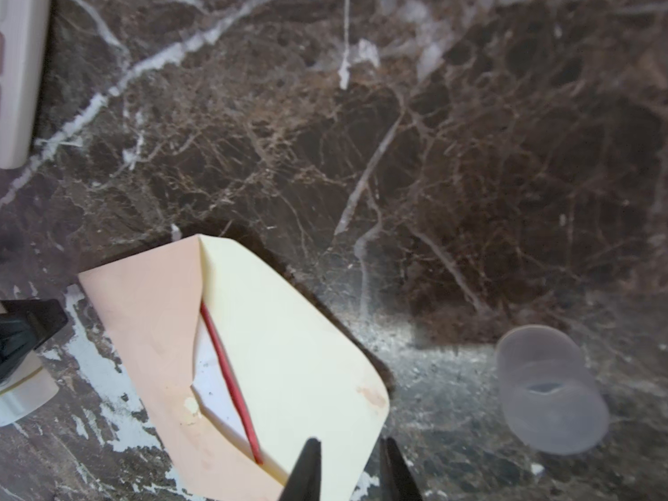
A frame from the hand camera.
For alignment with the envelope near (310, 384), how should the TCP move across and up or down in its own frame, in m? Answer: 0.016 to the left; 0.027 down
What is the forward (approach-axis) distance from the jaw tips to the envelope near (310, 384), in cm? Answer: 4.0
